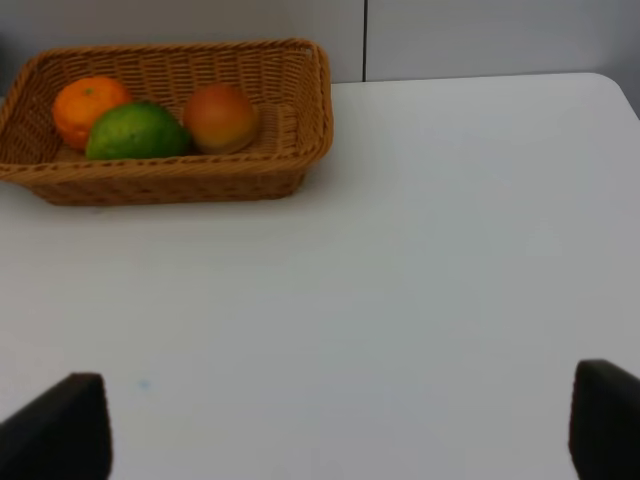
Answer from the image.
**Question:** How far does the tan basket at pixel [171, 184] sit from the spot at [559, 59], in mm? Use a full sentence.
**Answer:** The 3D distance between the spot at [559, 59] and the tan basket at pixel [171, 184] comes to 416mm.

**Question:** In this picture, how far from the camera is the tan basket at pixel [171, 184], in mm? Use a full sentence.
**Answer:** The tan basket at pixel [171, 184] sits 491mm from the camera.

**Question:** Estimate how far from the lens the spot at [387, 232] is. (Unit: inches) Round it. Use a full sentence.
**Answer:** The spot at [387, 232] is at a depth of 19in.

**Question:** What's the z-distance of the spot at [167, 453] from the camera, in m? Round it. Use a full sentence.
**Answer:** The spot at [167, 453] lies at roughly 0.37m from the camera.

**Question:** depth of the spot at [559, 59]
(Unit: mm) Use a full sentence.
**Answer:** Relative to the camera, the spot at [559, 59] sits at a depth of 625mm.

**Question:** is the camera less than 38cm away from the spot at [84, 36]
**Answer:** no

